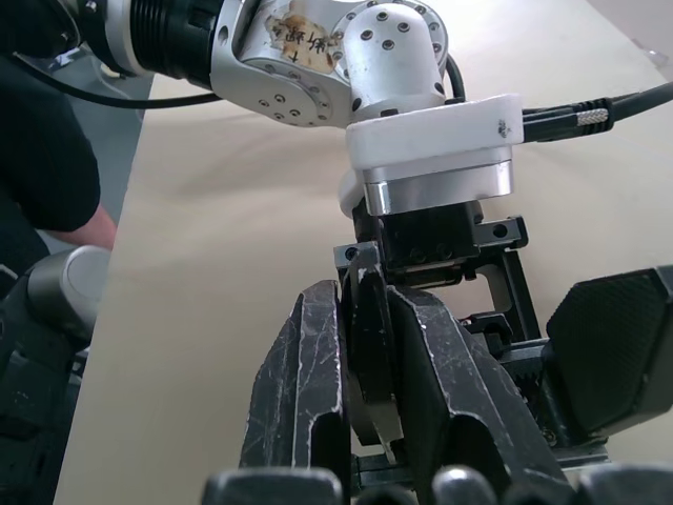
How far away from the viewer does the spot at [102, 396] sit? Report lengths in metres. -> Roughly 0.192 metres from the viewpoint.
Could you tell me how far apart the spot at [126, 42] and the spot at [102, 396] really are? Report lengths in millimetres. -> Roughly 184 millimetres in a straight line.
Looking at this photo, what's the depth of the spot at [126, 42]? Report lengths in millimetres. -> About 222 millimetres.
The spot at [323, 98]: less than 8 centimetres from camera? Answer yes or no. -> No.
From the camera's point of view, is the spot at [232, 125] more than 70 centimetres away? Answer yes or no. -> No.
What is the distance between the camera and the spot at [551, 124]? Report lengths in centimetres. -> The camera is 12.6 centimetres from the spot at [551, 124].
